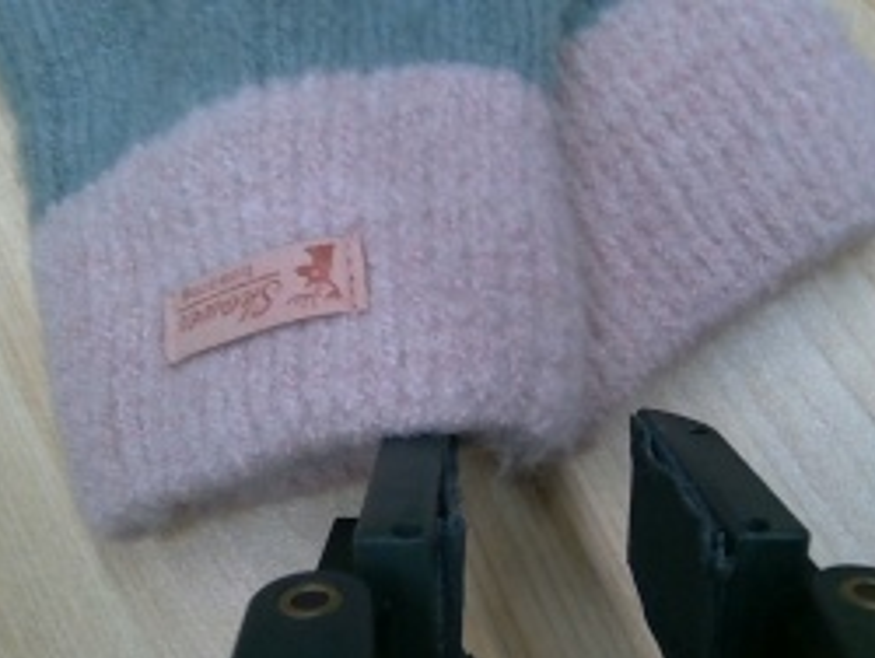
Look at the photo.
> Tell me the distance from the camera to the pink cuff. Use inches. Format: JSON
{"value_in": 4.3}
> What's the range from the camera to the small peach label? Use inches. Format: JSON
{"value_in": 4.4}
> Not the pixel distance, the real one: how far is the small peach label seen at (267, 302) from the pink cuff seen at (316, 316)? Use inches. Format: JSON
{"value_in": 0.3}
> how long is the small peach label actually, not in the image
Use inches. Format: JSON
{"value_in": 1.2}
